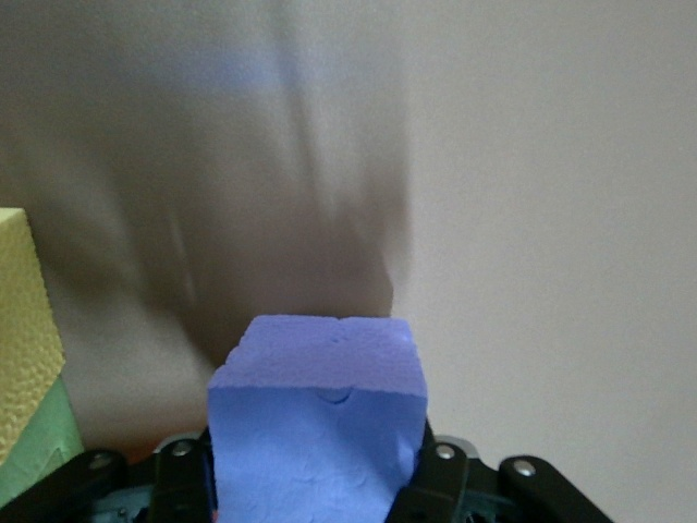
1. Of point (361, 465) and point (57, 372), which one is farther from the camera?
point (57, 372)
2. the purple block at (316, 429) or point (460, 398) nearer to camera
purple block at (316, 429)
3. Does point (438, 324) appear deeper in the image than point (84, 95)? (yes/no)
yes
